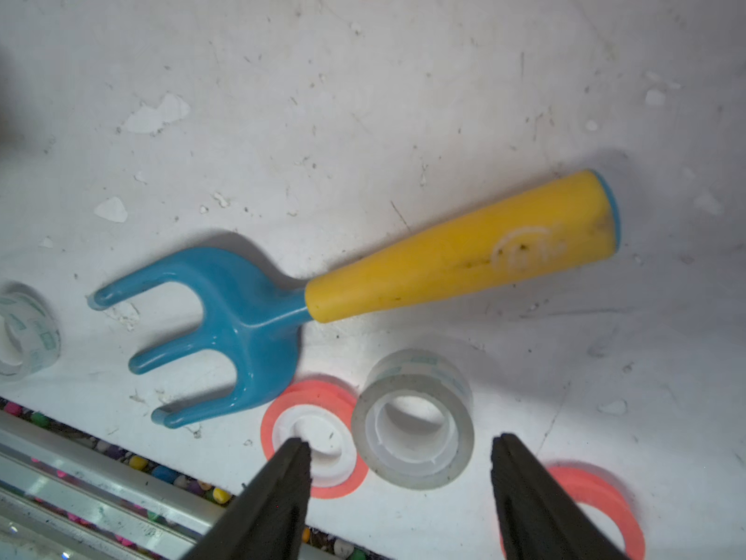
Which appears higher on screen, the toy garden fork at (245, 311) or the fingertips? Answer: The toy garden fork at (245, 311)
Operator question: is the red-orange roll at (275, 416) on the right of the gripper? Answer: No
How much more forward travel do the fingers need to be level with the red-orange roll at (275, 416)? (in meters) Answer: Around 0.037 m
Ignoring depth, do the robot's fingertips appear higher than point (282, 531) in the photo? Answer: Yes
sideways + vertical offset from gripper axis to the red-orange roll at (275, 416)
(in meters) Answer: 0.056 m to the left, 0.029 m down
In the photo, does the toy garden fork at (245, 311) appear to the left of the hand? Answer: Yes
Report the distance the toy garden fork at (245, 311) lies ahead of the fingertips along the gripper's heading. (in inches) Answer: Around 1.6 in
